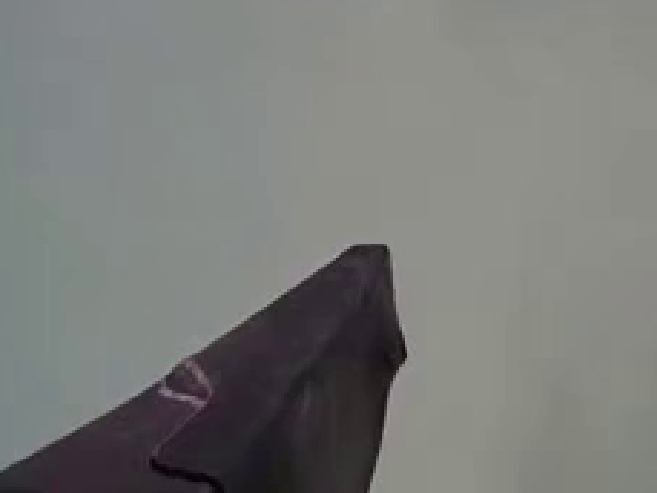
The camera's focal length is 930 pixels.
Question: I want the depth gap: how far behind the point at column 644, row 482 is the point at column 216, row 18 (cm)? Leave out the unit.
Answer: 7.0

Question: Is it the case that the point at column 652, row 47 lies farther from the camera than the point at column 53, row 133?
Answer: No.

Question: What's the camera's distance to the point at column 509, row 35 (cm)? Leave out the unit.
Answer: 28.4

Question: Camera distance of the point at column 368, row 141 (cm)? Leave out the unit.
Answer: 29.3

